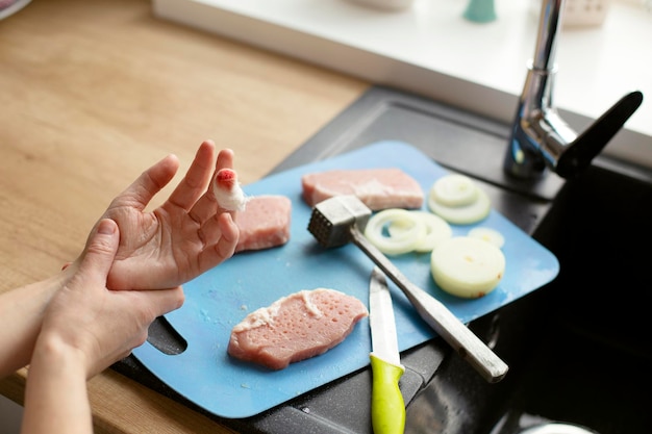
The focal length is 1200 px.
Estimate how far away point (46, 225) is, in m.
1.155
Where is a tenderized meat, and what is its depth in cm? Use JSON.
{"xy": [296, 328], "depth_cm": 102.1}
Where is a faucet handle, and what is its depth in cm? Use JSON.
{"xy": [596, 136], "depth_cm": 112.4}
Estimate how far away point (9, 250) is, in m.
1.120
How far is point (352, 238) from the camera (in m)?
1.120
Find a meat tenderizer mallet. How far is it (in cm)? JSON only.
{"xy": [435, 313], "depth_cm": 103.8}
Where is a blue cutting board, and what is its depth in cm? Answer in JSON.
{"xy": [315, 273], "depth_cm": 110.5}
